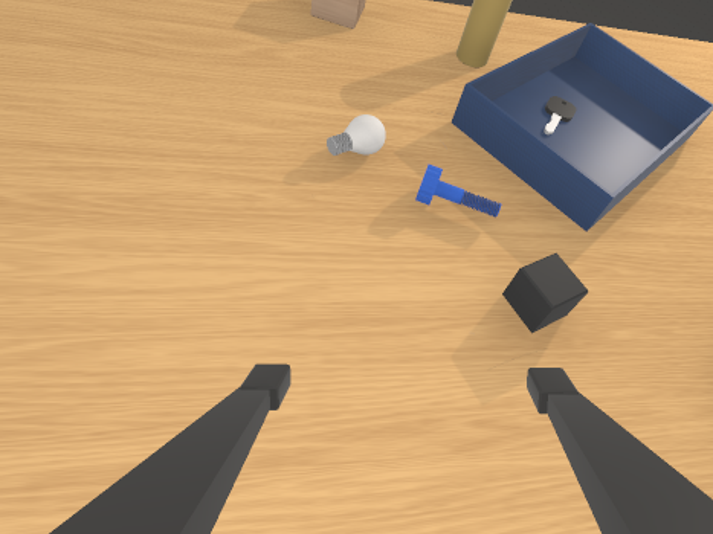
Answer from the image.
Prompt: Report the depth value at the bulb located at (359,136).
Response: around 13.3 inches

Prompt: Camera distance of the key located at (558,112)?
Response: around 16.2 inches

Prompt: Please report the distance between the lens and the bolt located at (452,193).
Response: around 12.9 inches

Prompt: Determine whether the point at (284,243) or the point at (547,77) is closer to the camera.
Response: the point at (284,243)

Prompt: distance the bulb located at (359,136) and the cylinder located at (483,26)
Response: around 6.3 inches

